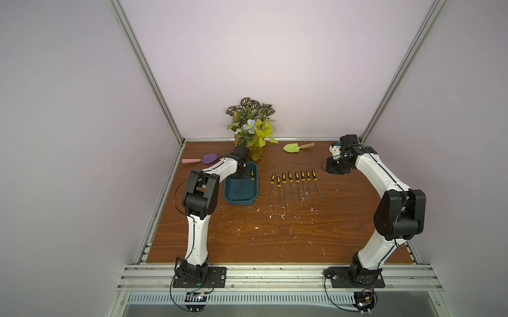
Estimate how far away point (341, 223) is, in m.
0.897
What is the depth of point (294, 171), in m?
1.067
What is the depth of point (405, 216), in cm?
49.9
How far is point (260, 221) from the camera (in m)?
0.900
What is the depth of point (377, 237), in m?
0.559
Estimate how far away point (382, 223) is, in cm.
50.4
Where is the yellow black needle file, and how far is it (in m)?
(273, 175), 1.051 m
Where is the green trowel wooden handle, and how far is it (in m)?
(294, 147), 1.190 m
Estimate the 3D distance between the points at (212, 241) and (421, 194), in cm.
76.9
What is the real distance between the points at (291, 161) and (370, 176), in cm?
56.7
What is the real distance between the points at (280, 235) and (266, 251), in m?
0.090
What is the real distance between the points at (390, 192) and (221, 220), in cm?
69.6
